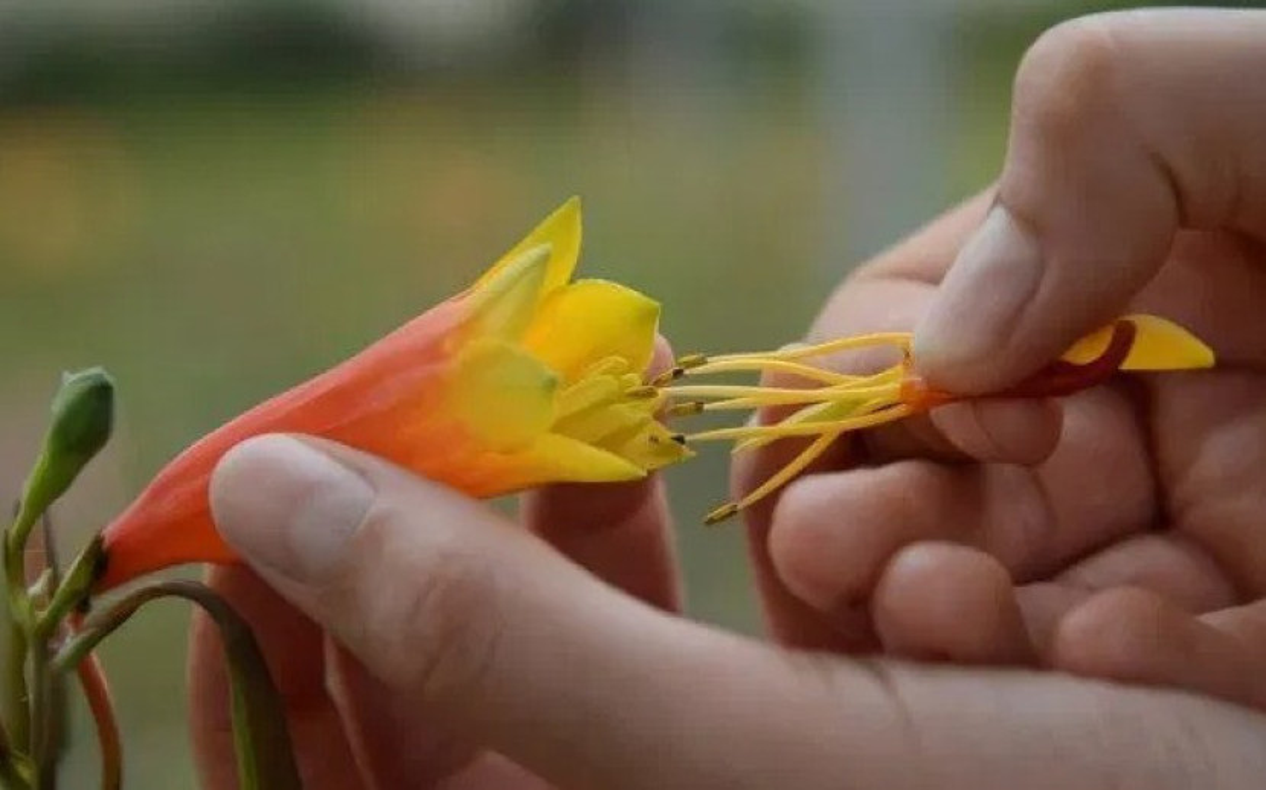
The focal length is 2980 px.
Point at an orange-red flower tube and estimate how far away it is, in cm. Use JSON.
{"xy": [450, 401], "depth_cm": 28.7}
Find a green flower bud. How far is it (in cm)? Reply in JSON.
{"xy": [69, 441], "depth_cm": 28.8}
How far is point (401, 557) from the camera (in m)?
0.28
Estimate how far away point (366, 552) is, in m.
0.28
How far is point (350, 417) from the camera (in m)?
0.29
